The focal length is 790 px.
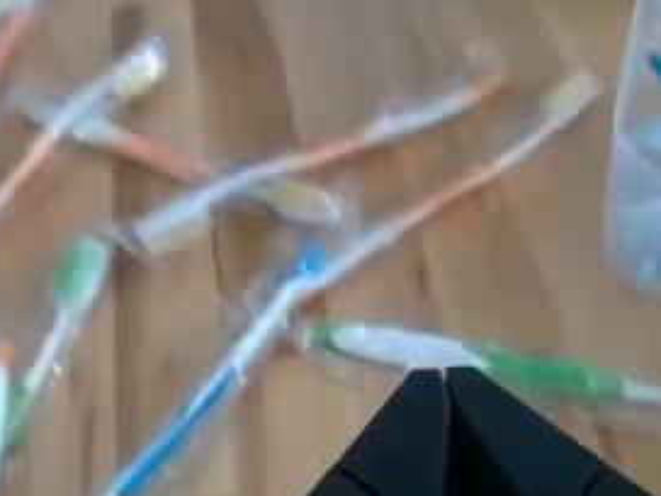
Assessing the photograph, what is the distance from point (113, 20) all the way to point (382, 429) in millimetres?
396

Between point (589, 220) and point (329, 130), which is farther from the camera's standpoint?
point (329, 130)

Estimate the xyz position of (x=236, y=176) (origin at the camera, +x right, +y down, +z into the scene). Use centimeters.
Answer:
(-4.2, -3.2, 36.3)

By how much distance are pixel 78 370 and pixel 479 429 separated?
0.27 metres

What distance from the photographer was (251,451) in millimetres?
293

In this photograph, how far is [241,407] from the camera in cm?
30.3

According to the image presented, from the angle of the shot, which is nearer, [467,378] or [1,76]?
[467,378]

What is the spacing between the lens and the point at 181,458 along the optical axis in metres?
0.29

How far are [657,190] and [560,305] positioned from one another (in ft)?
0.20

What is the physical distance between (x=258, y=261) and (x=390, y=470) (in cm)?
26.8

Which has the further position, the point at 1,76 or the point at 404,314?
the point at 1,76

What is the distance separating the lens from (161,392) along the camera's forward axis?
0.31m

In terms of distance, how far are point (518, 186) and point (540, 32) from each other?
0.10 meters

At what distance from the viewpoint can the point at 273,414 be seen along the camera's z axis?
0.984 feet

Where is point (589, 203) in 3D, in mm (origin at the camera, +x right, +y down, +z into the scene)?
(111, -19, 333)

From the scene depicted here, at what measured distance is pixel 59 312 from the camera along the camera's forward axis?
1.093 ft

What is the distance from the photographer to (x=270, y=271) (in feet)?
1.10

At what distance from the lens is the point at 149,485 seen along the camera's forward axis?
0.29m

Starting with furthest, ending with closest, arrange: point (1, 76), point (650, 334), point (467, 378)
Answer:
point (1, 76)
point (650, 334)
point (467, 378)

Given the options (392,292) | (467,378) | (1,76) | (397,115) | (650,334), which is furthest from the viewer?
(1,76)

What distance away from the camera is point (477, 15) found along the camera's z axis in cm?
40.2

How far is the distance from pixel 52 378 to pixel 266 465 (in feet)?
0.32

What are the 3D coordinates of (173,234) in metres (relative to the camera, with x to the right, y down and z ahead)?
(-0.068, -0.006, 0.351)
